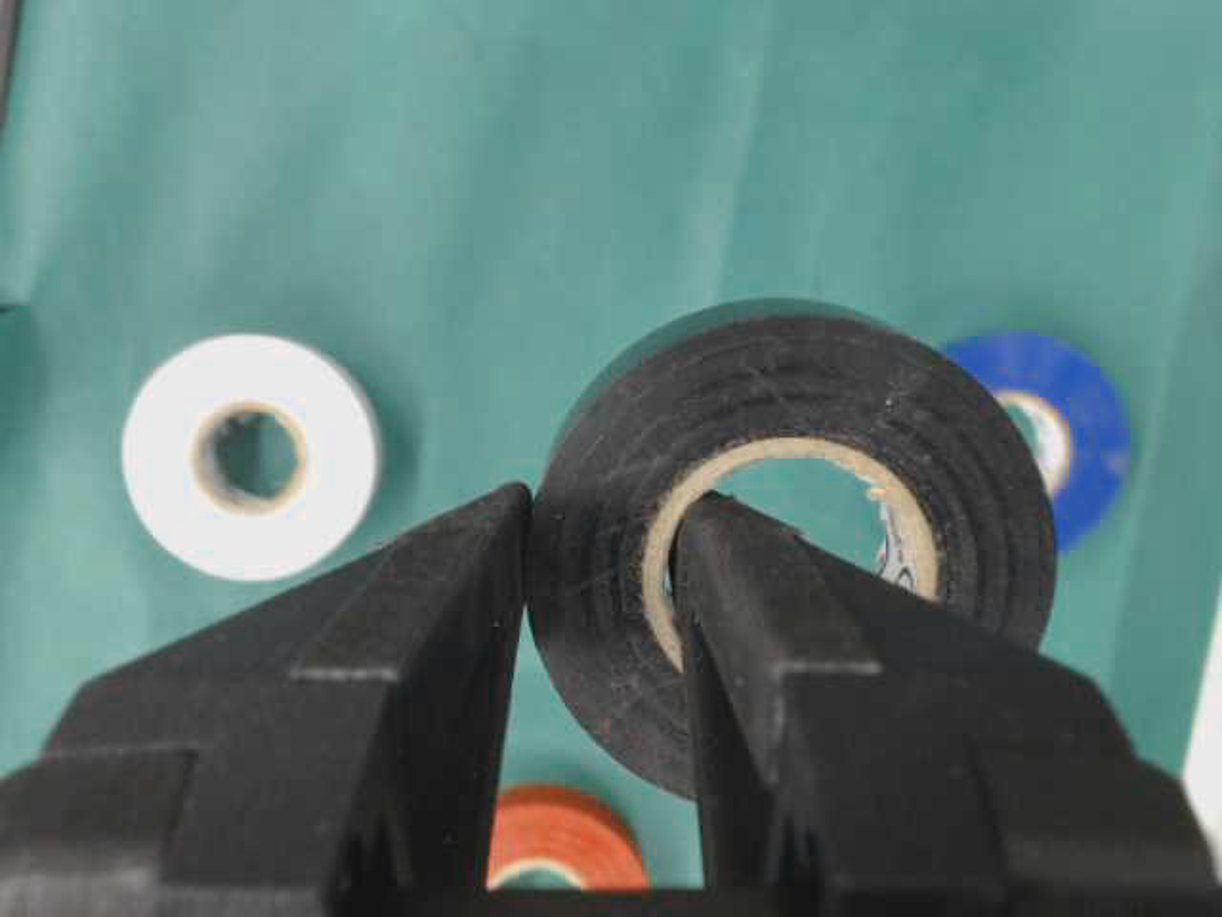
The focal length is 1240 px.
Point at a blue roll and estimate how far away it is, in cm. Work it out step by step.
Position in the image: (1037, 373)
Edges: (1009, 333), (1109, 507)
Size in the image = sqrt((1109 - 1009)**2 + (507 - 333)**2) = 201 px
True size ~ 6.3 cm
Distance from the camera = focal length * true size / size in the image = 1240 * 6.3 / 201 = 38.9 cm
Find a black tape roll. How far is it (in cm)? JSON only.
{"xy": [808, 377], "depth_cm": 13.9}
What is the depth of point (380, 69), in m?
0.367
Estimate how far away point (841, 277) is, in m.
0.382
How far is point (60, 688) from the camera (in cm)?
39.6
